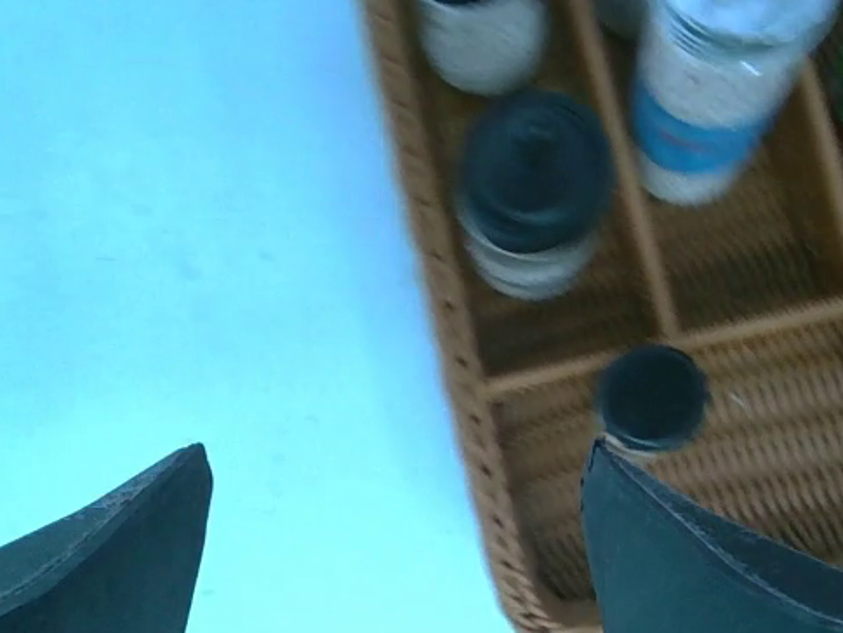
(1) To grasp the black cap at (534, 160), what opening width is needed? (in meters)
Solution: 0.059
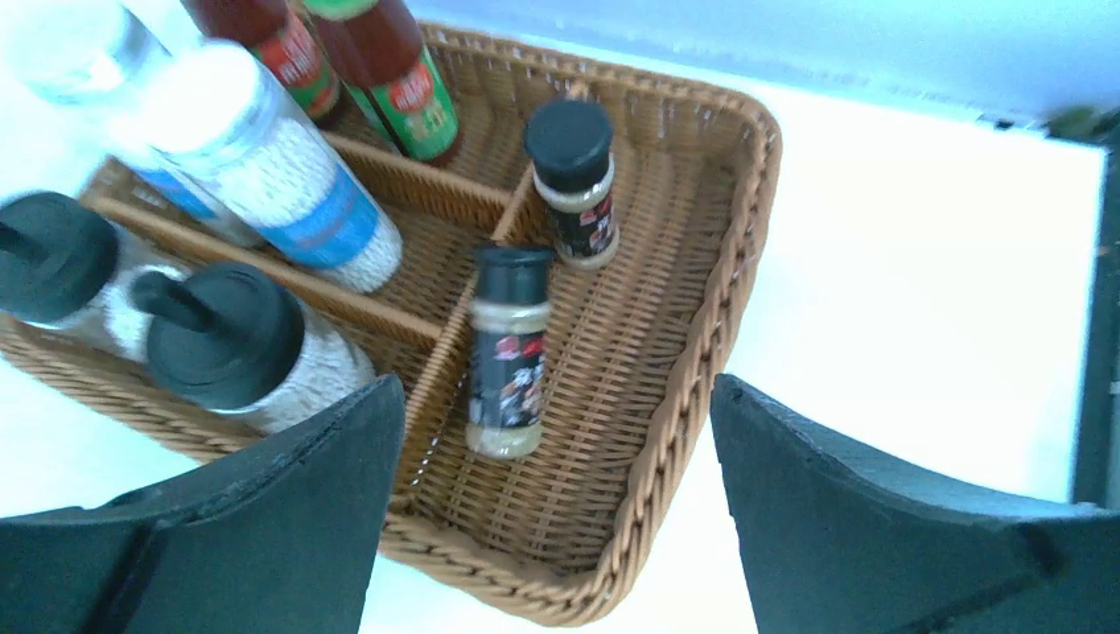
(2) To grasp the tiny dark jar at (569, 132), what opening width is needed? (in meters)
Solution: 0.037
